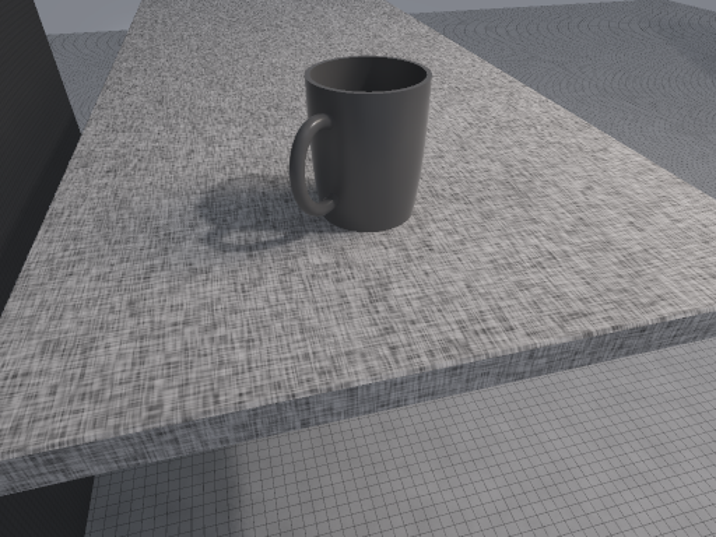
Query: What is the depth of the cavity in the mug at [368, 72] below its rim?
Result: Approx. 0.098 meters
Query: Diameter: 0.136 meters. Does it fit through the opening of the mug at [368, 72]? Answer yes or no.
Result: No
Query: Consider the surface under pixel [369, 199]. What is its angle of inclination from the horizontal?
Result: Approx. 85 degrees
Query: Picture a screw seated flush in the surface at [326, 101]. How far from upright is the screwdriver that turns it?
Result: Approx. 90 degrees
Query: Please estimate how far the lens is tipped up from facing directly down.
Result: Approx. 52 degrees
